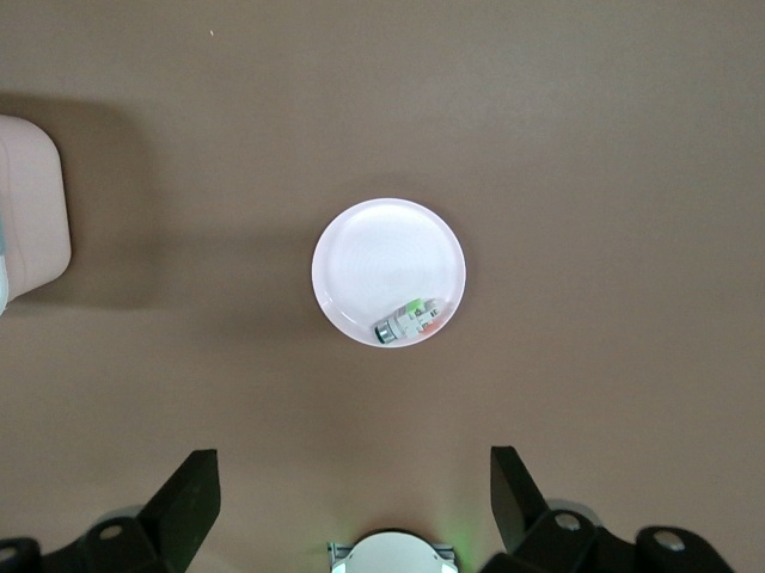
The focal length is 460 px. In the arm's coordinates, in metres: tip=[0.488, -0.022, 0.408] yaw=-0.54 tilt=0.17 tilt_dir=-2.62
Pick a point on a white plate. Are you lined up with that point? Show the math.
White plate: pixel (389, 253)
Spot straight below the gripper: (400, 248)
Offset right in the image ≈ -0.014 m
Offset up in the image ≈ -0.007 m
Image right, in the arm's axes = (cos(yaw), sin(yaw)) = (cos(-0.54), sin(-0.54)) = (0.858, -0.514)
Image up, in the arm's axes = (-sin(yaw), cos(yaw)) = (0.514, 0.858)
Move = offset right * image right + offset up * image up = -0.014 * (0.858, -0.514) + (-0.007) * (0.514, 0.858) = (-0.016, 0.001) m
Target = tip + move = (0.488, -0.022) + (-0.016, 0.001) = (0.472, -0.021) m
Length of the move = sqrt((-0.016)^2 + 0.001^2) = 0.016 m
Lined up (within 0.02 m)? 0.016 < 0.02, so yes
